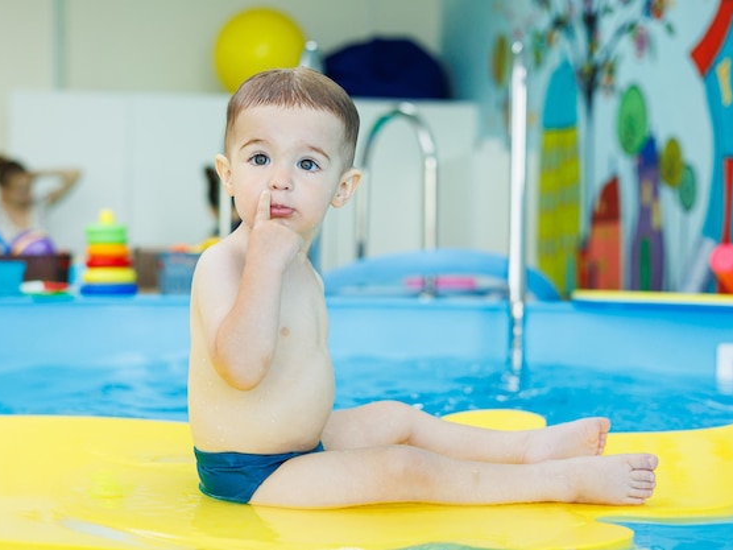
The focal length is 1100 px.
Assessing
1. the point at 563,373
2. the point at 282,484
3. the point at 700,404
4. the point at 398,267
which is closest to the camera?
the point at 282,484

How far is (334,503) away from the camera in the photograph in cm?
121

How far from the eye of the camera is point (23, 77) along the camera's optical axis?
6.94m

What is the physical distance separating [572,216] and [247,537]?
13.8 ft

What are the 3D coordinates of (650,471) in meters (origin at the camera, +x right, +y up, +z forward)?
(0.32, -0.22, 1.26)

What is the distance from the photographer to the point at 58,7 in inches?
275

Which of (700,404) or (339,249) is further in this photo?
(339,249)

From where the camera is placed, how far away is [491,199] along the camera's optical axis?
17.7ft

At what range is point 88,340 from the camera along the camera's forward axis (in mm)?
2831

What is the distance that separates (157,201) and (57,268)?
2.26 metres

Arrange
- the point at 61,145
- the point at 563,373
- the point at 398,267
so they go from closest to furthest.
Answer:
the point at 563,373 → the point at 398,267 → the point at 61,145

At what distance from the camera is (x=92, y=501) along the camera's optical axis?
1.24 m

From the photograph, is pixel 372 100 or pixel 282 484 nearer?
pixel 282 484

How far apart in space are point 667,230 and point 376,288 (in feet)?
3.61

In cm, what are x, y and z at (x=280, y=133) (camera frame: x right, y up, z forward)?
(-10, 16, 121)

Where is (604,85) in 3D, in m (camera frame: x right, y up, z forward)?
(1.01, 0.81, 4.70)

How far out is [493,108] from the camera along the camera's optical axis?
6.18 meters

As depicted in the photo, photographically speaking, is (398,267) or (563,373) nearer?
(563,373)

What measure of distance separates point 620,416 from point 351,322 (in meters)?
1.10

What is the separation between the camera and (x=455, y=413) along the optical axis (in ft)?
6.12

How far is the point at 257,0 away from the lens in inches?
285

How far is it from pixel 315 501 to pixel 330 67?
5610mm

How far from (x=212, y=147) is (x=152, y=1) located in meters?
1.40
